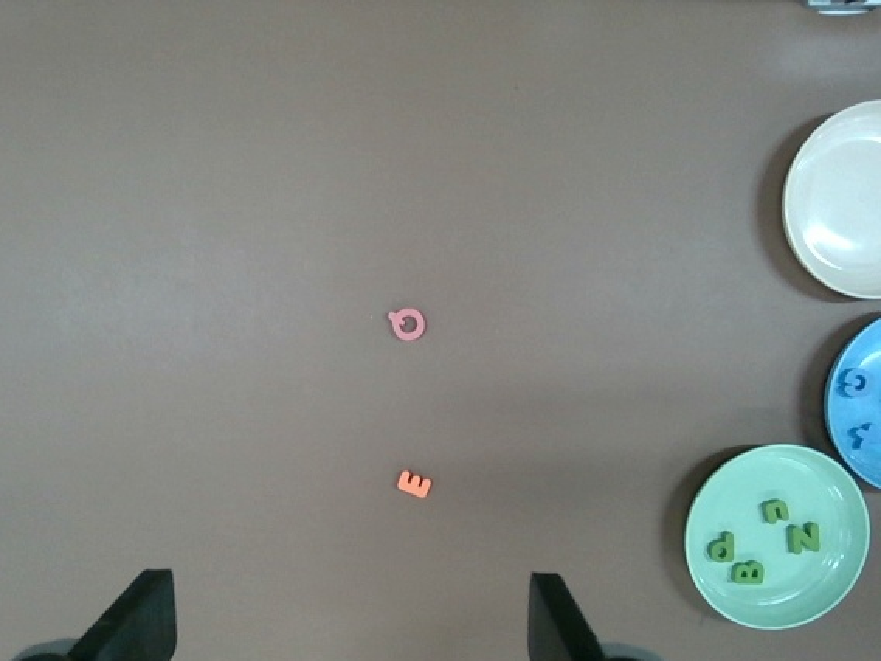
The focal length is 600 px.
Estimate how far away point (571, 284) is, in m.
0.628
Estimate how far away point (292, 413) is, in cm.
62.7
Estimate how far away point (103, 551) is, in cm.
63.0
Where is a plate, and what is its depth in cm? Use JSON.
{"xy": [779, 526], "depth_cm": 64.9}
